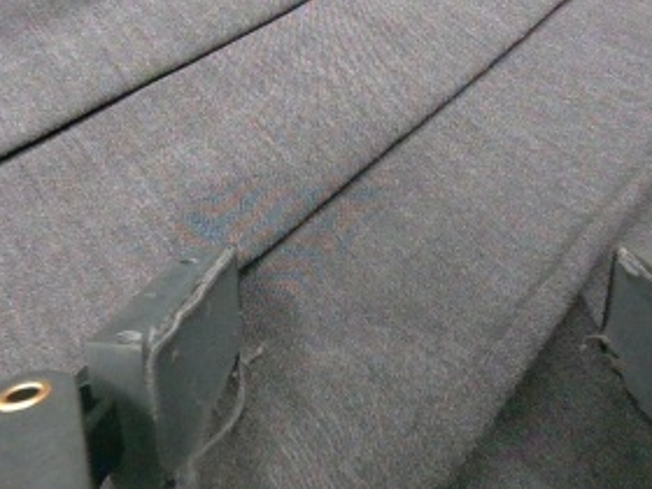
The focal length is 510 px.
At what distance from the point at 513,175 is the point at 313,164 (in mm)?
61

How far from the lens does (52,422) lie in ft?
0.186

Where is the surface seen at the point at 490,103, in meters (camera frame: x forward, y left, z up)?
(0.167, -0.056, 0.048)

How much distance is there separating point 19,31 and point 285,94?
0.096 m

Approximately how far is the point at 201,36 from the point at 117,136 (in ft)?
0.169

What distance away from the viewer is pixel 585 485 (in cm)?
8.5

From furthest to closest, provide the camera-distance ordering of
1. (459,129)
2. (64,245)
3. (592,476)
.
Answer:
(459,129), (64,245), (592,476)

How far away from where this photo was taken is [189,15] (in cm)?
19.0

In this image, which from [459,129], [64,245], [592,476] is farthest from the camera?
[459,129]

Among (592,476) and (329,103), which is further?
(329,103)

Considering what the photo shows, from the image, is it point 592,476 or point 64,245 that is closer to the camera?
point 592,476

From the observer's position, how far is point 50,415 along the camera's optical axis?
0.058m

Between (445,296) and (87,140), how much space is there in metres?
0.116

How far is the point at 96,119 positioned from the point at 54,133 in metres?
0.013

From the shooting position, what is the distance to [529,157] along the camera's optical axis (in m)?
0.153

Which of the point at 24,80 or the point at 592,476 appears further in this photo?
the point at 24,80

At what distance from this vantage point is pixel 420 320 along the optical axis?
0.129 m

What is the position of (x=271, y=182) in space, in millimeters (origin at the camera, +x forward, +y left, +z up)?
(150, 15, 18)

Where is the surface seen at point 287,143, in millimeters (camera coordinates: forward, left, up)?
(156, 11, 31)

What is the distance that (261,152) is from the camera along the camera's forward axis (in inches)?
6.12

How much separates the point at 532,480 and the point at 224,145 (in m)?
0.122

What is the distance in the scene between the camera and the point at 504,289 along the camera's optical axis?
5.09 inches

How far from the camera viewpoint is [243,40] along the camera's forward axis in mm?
183
